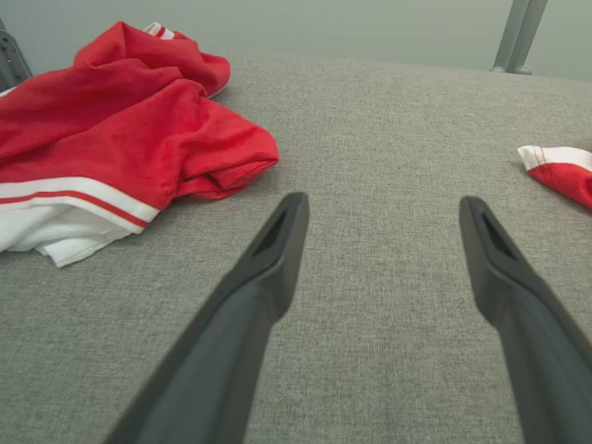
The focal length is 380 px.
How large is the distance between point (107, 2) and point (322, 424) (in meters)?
0.79

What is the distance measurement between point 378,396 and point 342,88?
0.26 metres

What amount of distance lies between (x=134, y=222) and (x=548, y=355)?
20.3cm

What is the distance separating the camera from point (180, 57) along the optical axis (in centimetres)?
26.4

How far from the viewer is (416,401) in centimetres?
16.5

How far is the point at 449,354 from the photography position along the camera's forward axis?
0.571 feet

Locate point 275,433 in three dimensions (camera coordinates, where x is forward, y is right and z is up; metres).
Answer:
(0.165, -0.007, -0.086)

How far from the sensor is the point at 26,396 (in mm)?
184

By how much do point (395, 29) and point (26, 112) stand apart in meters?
0.60

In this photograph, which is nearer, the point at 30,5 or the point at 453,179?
the point at 453,179

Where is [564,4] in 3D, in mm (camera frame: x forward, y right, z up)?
(558, 471, 388)

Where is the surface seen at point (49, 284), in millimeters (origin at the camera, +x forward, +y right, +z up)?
(216, -122, -31)

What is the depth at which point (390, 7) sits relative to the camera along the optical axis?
2.007 ft

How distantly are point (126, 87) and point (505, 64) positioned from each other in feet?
2.26

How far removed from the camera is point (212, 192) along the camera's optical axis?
0.784ft

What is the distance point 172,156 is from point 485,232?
7.35 inches

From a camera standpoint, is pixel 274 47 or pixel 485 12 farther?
pixel 274 47

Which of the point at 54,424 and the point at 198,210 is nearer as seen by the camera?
the point at 54,424

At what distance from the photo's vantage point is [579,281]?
0.615ft

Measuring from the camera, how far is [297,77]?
0.36 metres

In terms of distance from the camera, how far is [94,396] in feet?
0.59

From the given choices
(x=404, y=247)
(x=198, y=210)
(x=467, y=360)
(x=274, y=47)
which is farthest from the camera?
(x=274, y=47)

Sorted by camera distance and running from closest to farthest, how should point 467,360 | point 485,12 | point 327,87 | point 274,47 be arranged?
point 467,360 < point 327,87 < point 485,12 < point 274,47
